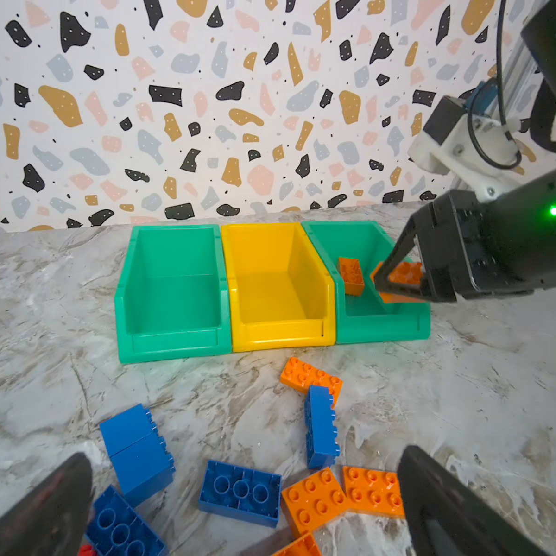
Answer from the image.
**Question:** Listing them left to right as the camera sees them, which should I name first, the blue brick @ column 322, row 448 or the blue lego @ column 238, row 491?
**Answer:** the blue lego

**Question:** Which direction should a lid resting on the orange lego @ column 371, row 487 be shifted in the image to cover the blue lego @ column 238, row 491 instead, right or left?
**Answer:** left

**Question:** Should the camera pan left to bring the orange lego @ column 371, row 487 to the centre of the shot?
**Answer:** no

